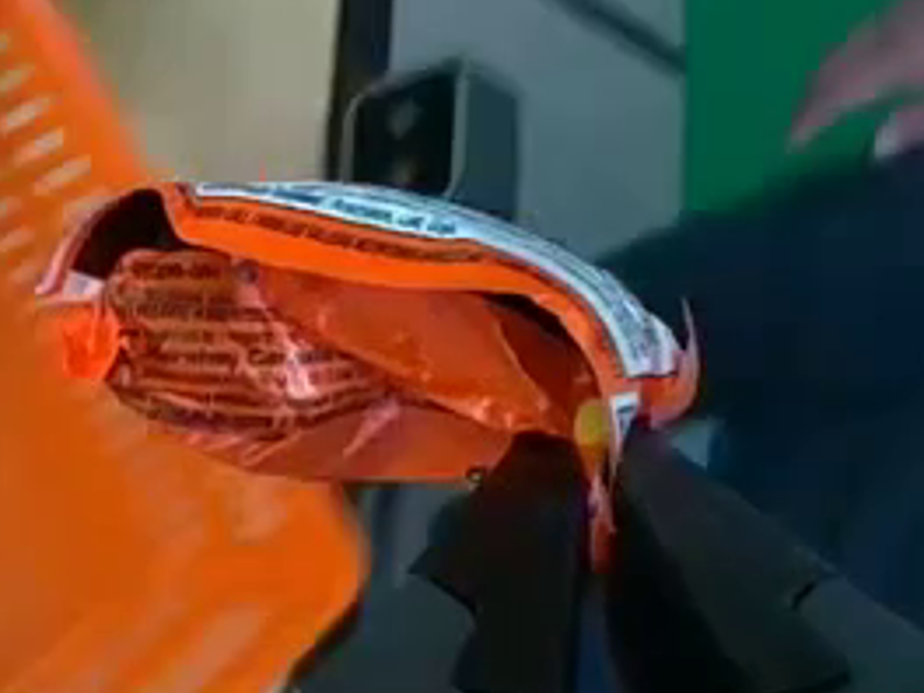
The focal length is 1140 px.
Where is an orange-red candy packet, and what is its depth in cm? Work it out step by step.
Location: (330, 327)
Edges: (365, 478), (369, 191)
Apparent size = sqrt((369 - 365)^2 + (478 - 191)^2) = 287 px
Physical size: about 2.7 cm
Distance = focal length * physical size / apparent size = 1140 * 2.7 / 287 = 10.7 cm
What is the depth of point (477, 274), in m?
0.100
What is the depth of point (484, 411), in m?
0.104
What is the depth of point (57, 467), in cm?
25.7
